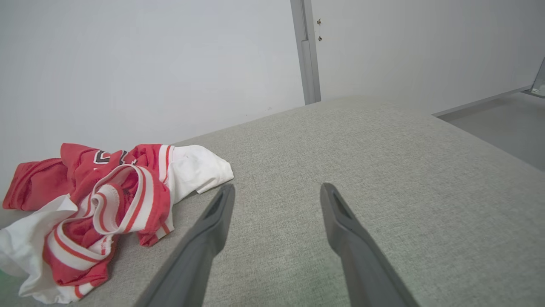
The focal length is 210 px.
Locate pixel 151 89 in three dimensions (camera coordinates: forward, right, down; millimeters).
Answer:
(471, -270, -144)

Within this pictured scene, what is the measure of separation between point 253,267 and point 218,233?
0.334ft

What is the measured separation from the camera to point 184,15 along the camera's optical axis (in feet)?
1.396

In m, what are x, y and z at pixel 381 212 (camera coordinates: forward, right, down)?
(0.180, 0.095, 0.052)

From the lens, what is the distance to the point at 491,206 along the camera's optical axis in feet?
0.543

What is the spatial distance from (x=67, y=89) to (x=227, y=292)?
1.756 feet

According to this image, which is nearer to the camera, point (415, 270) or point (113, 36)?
point (415, 270)

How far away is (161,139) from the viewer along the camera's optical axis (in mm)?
525

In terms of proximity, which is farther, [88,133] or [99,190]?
[88,133]

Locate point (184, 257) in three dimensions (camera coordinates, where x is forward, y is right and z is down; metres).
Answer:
(0.070, -0.029, 0.035)

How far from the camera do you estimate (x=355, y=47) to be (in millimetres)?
588

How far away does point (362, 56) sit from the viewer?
604 mm

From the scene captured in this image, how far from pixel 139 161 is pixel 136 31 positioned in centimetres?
32.2

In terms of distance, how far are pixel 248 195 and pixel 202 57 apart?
377 mm

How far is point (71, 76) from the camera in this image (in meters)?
0.418

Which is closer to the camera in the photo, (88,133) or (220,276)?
(220,276)

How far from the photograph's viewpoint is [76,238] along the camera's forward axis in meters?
0.172

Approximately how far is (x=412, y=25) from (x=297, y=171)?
64.8cm

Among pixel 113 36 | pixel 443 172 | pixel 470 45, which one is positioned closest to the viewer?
pixel 443 172

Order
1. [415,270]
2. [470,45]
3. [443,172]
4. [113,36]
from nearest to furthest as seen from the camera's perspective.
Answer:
[415,270]
[443,172]
[113,36]
[470,45]

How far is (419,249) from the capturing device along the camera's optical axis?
5.94 inches

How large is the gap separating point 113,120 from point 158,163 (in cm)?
31.8

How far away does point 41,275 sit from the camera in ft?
0.488
